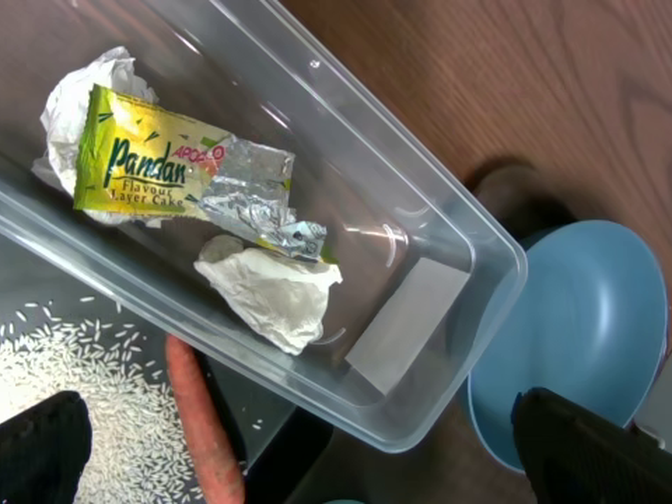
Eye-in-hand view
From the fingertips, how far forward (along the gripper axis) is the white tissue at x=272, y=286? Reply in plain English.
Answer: Projected onto the approach axis, the distance from the fingertips to the white tissue at x=272, y=286 comes to 156mm.
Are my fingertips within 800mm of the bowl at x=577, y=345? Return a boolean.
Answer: true
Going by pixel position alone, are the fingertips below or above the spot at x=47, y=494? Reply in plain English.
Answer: In the shot, the fingertips are above the spot at x=47, y=494.
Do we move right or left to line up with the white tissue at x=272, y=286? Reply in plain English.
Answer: To bring the tool in line with the white tissue at x=272, y=286, nudge it left.
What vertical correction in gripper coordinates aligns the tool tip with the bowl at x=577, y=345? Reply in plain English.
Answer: In the tool frame, the vertical correction needed to align with the bowl at x=577, y=345 is 180mm down.
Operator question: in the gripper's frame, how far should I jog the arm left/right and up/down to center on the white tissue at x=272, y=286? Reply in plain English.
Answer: Aligning the claw with the white tissue at x=272, y=286 in the gripper's own frame takes 15mm to the left and 60mm down.
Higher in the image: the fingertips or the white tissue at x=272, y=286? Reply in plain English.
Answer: The white tissue at x=272, y=286 is higher in the image.
